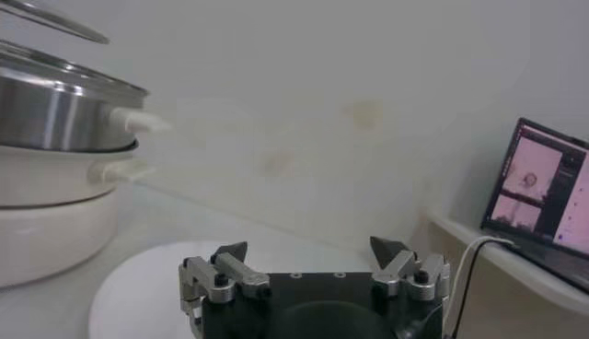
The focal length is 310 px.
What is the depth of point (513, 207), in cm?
66.3
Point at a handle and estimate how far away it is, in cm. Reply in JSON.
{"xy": [135, 122], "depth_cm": 32.7}
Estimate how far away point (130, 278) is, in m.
0.34
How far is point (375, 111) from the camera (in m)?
0.69
